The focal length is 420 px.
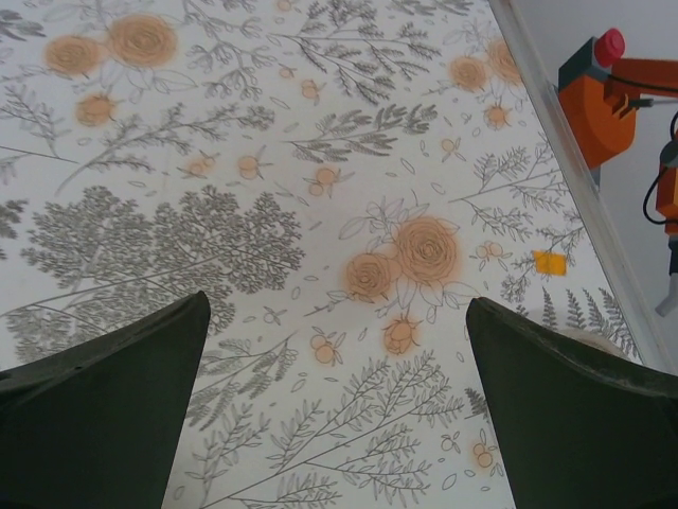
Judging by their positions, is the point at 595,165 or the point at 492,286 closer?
the point at 492,286

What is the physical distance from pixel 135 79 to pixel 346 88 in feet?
0.43

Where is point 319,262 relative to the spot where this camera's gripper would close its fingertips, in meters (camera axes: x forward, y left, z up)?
(0.095, 0.011, 0.013)

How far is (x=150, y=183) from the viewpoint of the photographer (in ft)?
0.77

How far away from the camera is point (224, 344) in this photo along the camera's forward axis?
22.2 cm

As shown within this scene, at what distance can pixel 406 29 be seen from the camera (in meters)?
0.30

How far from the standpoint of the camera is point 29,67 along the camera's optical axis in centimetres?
23.8

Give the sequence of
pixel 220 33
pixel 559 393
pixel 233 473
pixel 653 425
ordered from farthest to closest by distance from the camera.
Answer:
pixel 220 33, pixel 233 473, pixel 559 393, pixel 653 425

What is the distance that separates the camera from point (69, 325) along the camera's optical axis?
20.9 cm

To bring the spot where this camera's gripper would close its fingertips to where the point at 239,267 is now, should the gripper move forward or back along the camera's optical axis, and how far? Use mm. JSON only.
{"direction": "forward", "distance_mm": 85}

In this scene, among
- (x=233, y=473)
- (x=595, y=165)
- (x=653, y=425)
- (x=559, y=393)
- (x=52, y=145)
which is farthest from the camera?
(x=595, y=165)

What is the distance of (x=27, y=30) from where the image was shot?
24.4 cm

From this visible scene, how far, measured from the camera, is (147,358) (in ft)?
0.34

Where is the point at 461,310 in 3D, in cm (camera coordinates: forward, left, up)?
(25.4, -7.3, -3.5)

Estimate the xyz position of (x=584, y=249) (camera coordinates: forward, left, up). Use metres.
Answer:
(0.285, -0.167, 0.002)

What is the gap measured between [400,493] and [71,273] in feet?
0.69

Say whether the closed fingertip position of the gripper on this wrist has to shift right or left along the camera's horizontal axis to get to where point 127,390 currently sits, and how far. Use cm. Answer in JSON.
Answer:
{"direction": "left", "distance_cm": 4.7}

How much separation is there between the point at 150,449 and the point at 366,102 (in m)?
0.24

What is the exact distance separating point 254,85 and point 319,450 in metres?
0.22

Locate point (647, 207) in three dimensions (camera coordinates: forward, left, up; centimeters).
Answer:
(31.4, -23.4, 3.5)

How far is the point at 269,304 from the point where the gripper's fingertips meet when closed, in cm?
9.2

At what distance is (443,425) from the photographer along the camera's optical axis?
234mm

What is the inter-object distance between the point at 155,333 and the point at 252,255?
13.1 cm

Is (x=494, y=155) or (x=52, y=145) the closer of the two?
(x=52, y=145)

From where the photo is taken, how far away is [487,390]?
0.13 m

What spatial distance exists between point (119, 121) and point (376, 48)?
0.18 meters
